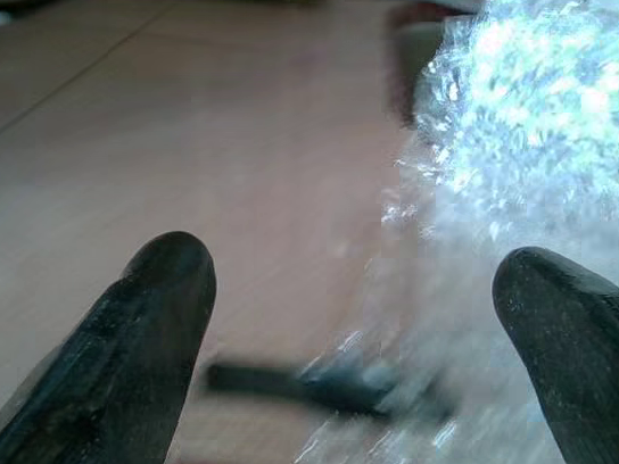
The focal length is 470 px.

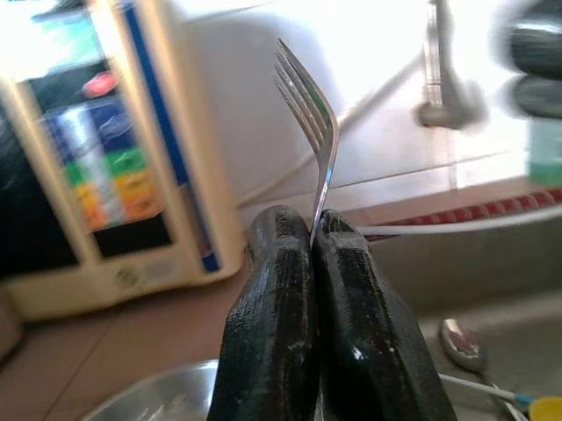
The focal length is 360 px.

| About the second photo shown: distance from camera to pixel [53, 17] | 261 mm |
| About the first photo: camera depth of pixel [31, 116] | 250 mm |
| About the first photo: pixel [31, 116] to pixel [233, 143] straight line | 108 mm |
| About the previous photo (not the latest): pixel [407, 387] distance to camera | 129 mm |
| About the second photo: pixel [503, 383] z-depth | 375 mm |
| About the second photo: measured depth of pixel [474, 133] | 473 mm |
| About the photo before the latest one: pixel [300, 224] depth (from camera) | 199 mm |
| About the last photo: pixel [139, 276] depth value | 330 mm |
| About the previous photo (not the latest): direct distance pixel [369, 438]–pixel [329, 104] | 219 mm |
